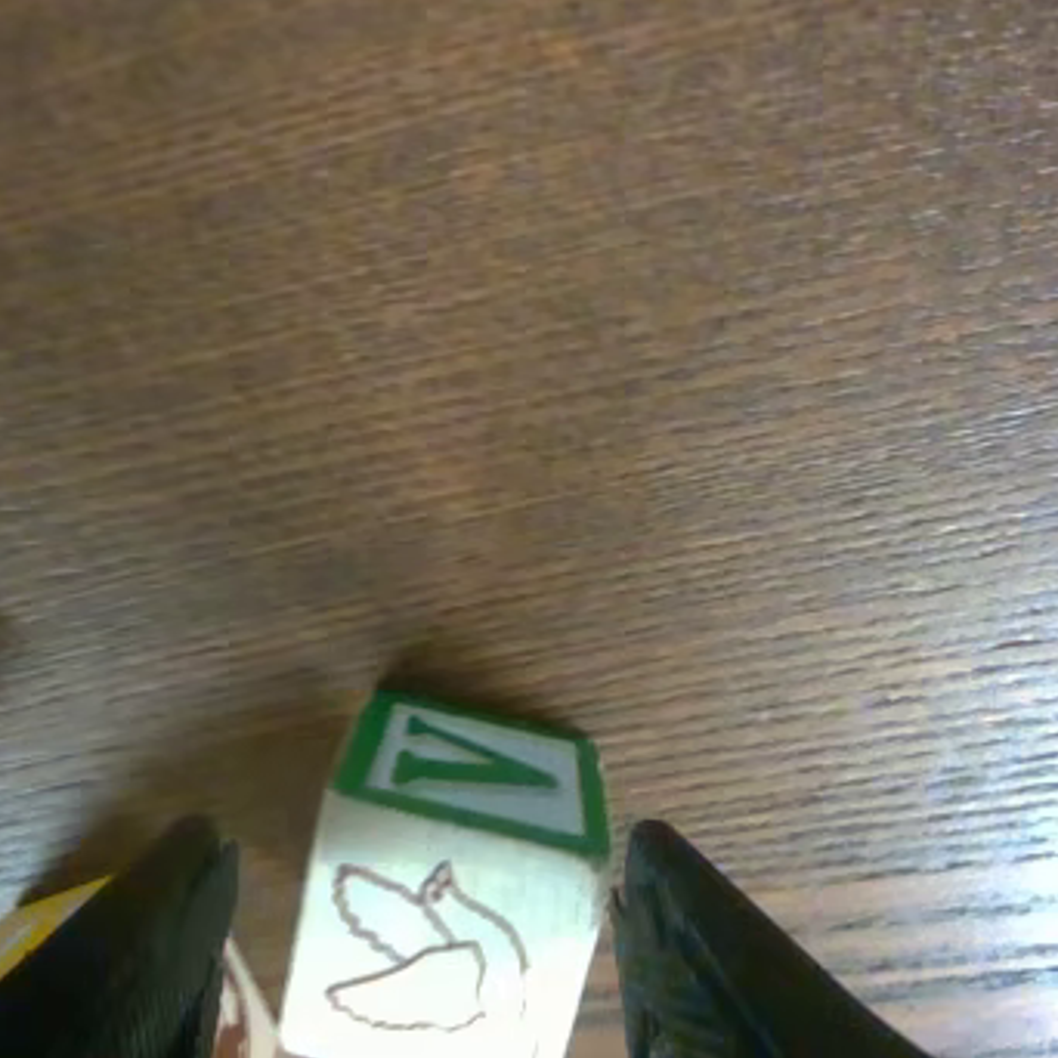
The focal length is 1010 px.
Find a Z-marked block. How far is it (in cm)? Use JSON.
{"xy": [450, 917], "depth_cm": 9.7}
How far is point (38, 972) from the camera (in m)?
0.064
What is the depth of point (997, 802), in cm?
12.3
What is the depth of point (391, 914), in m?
0.099
